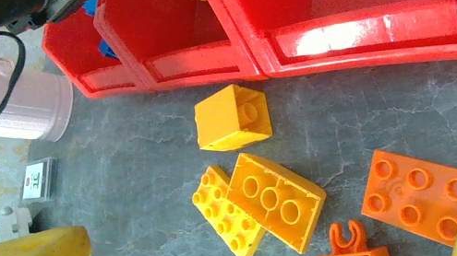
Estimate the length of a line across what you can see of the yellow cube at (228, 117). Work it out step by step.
Real size ~ 4.9 cm
Endpoints: (196, 124), (268, 110)
Size in the image = sqrt((268 - 196)**2 + (124 - 110)**2) = 73 px
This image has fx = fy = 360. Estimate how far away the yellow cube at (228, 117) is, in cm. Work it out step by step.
Depth = focal length * real size / size in the image = 360 * 4.9 / 73 = 24.2 cm
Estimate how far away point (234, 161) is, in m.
0.259
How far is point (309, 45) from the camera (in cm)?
18.1
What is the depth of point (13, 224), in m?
0.446
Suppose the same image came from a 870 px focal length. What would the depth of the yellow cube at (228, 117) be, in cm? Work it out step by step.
Depth = focal length * real size / size in the image = 870 * 4.9 / 73 = 58.4 cm
